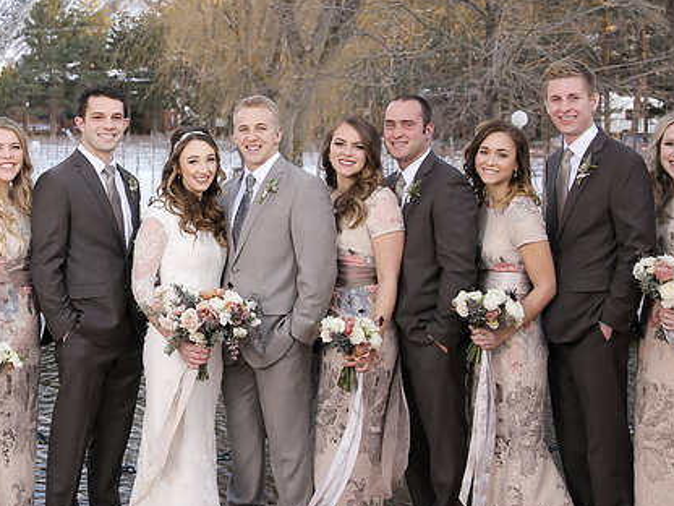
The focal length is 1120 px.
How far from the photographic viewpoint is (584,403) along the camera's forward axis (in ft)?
17.1

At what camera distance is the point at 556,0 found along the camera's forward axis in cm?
1593

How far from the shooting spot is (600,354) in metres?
5.17

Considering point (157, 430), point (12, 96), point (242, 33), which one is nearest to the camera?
point (157, 430)

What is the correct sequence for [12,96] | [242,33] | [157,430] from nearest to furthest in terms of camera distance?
1. [157,430]
2. [242,33]
3. [12,96]

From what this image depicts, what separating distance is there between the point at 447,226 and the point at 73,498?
2.17 metres

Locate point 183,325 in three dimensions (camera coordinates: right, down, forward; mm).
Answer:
(-653, 308, 4764)

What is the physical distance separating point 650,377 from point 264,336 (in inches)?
66.1

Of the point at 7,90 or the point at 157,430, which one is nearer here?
the point at 157,430

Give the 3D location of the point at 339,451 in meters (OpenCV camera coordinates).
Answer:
(0.00, 0.90, 5.28)

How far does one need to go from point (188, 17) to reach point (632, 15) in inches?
344

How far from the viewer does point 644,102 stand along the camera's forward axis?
1493 inches

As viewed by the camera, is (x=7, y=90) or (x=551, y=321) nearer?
(x=551, y=321)

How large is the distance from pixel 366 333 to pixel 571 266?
944 millimetres

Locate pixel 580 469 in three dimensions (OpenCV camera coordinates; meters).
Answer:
(1.08, 0.97, 5.44)

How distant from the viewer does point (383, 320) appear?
17.2ft

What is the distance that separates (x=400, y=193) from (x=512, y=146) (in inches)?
22.2

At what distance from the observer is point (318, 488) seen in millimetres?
5339

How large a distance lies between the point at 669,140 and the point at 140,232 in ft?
7.75

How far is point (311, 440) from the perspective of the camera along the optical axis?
544 centimetres

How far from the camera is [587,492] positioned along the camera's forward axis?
5.43 meters

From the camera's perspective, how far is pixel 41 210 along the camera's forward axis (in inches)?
199

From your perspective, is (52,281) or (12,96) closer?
(52,281)
